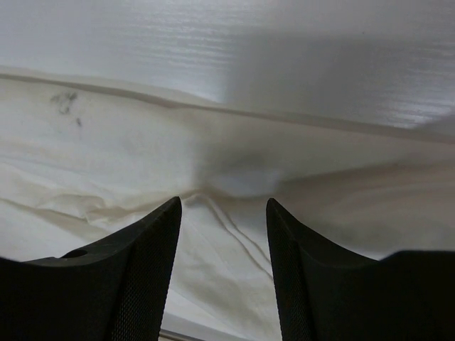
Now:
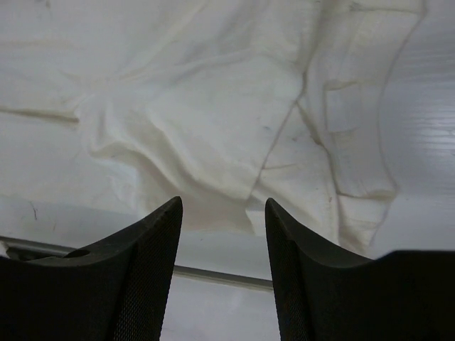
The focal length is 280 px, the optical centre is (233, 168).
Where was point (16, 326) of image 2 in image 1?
on the gripper
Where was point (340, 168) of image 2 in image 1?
hidden
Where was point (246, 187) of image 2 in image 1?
hidden
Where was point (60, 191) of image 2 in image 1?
hidden
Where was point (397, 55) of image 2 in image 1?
out of view
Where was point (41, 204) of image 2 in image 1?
hidden
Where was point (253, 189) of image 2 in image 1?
hidden
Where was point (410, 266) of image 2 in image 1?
on the gripper
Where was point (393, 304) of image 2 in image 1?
on the gripper
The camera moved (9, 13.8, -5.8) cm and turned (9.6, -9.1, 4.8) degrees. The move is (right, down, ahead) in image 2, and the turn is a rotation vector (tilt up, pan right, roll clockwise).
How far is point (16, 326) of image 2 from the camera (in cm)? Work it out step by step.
Same point in image 1: it moves with the camera, so can't triangulate
Depth ≈ 4.2 cm
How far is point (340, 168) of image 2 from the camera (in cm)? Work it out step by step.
Same point in image 1: hidden, so can't triangulate
Depth ≈ 21.8 cm
